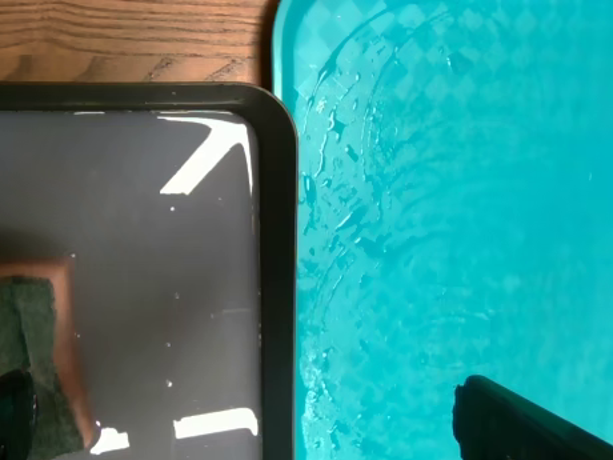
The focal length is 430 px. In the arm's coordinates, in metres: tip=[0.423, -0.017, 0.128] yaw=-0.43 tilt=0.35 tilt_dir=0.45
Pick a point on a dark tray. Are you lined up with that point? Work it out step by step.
Dark tray: pixel (152, 240)
Going straight down, the gripper lands at: (186, 261)
Offset right in the image ≈ -0.016 m
Offset up in the image ≈ 0.011 m
Image right, in the arm's axes = (cos(yaw), sin(yaw)) = (cos(-0.43), sin(-0.43)) = (0.909, -0.417)
Image up, in the arm's axes = (-sin(yaw), cos(yaw)) = (0.417, 0.909)
Move = offset right × image right + offset up × image up = -0.016 × (0.909, -0.417) + 0.011 × (0.417, 0.909) = (-0.010, 0.017) m
Target = tip + move = (0.423, -0.017) + (-0.010, 0.017) = (0.413, 0.000) m
Distance to move = √((-0.010)² + 0.017²) = 0.01972 m
Lined up (within 0.02 m)? 0.01972 < 0.02, so yes
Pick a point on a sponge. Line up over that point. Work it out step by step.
Sponge: pixel (19, 339)
Going straight down, the gripper lands at: (186, 261)
Offset right in the image ≈ -0.074 m
Offset up in the image ≈ -0.025 m
Image right, in the arm's axes = (cos(yaw), sin(yaw)) = (cos(-0.43), sin(-0.43)) = (0.909, -0.417)
Image up, in the arm's axes = (-sin(yaw), cos(yaw)) = (0.417, 0.909)
Move = offset right × image right + offset up × image up = -0.074 × (0.909, -0.417) + (-0.025) × (0.417, 0.909) = (-0.078, 0.008) m
Target = tip + move = (0.423, -0.017) + (-0.078, 0.008) = (0.345, -0.009) m
Distance to move = √((-0.078)² + 0.008²) = 0.078 m
Lined up already (within 0.02 m)? 0.078 ≥ 0.02, so no
